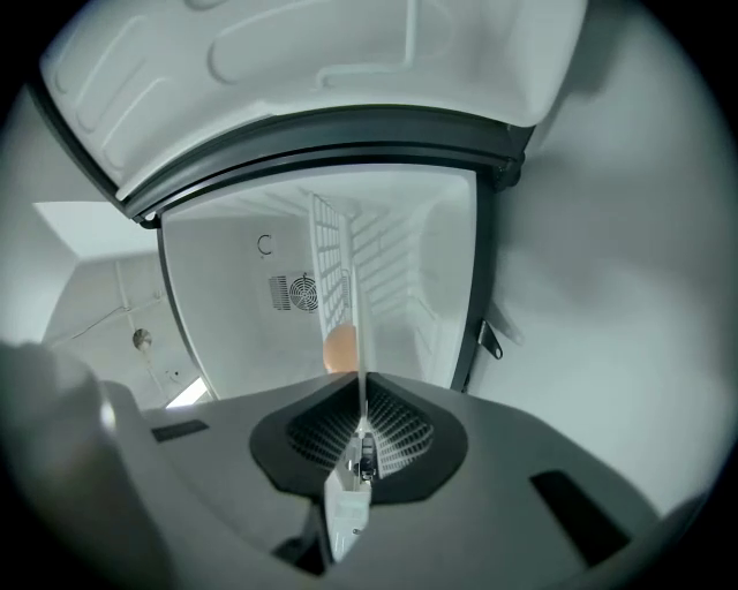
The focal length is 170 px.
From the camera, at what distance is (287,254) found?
37.8 cm

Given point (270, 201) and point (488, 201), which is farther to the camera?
point (270, 201)

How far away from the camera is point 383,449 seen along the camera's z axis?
0.269 feet

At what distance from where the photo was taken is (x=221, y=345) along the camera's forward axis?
282 mm

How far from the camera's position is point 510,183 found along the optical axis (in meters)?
0.135

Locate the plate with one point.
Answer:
[358,334]

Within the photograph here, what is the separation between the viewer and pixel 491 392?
192 millimetres

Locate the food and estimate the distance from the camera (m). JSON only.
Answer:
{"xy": [337, 348], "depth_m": 0.149}

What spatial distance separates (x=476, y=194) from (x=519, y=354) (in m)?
0.179

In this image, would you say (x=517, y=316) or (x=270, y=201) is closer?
(x=517, y=316)

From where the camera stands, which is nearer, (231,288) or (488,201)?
(488,201)

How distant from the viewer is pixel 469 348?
0.198 metres

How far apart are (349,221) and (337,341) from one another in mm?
282

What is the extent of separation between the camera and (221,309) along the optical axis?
0.292m

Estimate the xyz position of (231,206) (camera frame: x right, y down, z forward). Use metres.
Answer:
(-0.187, -0.115, 0.190)

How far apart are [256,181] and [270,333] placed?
1.323ft

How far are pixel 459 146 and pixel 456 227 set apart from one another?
0.089 meters

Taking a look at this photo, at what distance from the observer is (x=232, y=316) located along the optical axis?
320 millimetres

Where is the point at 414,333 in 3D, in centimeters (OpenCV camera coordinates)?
(11.1, 10.1, 39.1)
